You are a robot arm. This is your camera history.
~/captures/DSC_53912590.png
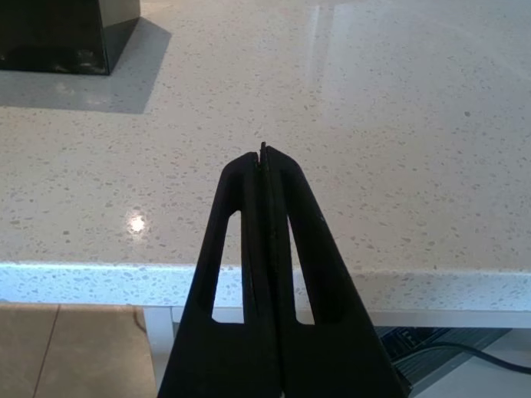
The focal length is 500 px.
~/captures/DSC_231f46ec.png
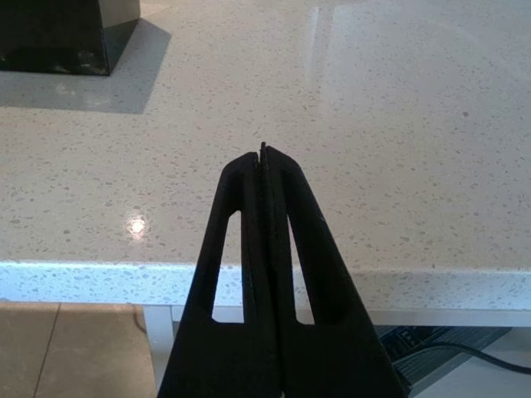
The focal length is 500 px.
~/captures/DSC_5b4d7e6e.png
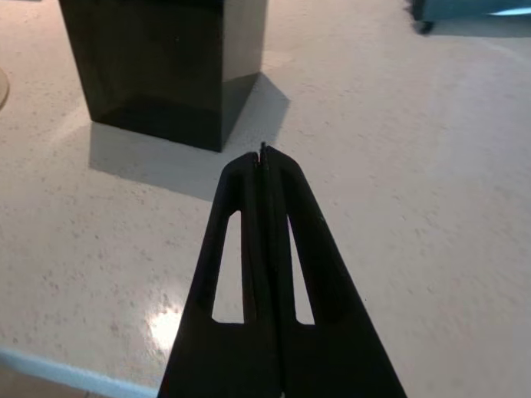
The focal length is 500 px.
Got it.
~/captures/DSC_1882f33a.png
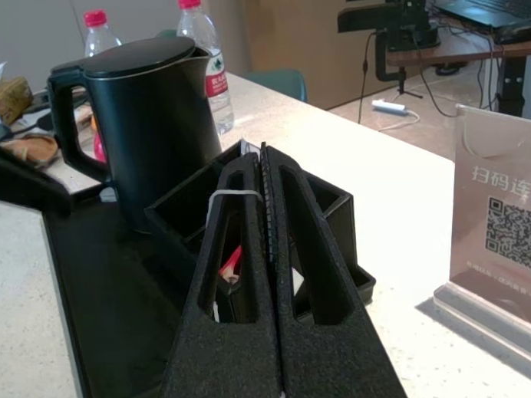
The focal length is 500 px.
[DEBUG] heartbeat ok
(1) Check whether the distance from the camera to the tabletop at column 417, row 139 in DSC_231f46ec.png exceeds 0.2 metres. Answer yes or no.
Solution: yes
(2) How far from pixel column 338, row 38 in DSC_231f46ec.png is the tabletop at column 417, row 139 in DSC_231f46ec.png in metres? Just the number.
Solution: 0.171
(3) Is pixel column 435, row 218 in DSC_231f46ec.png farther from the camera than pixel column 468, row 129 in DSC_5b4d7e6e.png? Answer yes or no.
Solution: no
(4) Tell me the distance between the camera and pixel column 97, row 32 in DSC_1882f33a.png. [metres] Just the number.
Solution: 0.699
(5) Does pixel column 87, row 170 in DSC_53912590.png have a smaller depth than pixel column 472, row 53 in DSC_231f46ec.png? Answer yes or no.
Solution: yes
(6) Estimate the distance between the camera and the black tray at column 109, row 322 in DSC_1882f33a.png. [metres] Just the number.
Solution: 0.430
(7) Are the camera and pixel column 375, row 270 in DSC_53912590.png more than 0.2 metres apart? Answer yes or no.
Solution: yes
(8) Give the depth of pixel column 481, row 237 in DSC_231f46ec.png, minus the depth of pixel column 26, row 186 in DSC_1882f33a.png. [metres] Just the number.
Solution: 0.137
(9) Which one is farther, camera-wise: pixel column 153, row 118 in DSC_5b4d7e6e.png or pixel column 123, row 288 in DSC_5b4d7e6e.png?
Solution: pixel column 153, row 118 in DSC_5b4d7e6e.png
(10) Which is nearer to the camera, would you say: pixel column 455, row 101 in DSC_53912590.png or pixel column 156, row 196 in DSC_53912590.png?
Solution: pixel column 156, row 196 in DSC_53912590.png
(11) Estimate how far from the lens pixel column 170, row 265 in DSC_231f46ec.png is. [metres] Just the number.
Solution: 0.299
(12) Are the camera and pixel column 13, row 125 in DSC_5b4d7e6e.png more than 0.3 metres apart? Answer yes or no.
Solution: yes
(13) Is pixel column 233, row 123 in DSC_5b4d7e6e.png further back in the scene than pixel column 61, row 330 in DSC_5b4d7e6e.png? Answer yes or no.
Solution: yes
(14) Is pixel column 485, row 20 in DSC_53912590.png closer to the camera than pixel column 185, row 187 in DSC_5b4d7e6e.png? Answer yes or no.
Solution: no
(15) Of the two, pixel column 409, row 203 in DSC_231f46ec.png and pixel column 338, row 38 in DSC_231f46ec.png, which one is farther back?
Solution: pixel column 338, row 38 in DSC_231f46ec.png
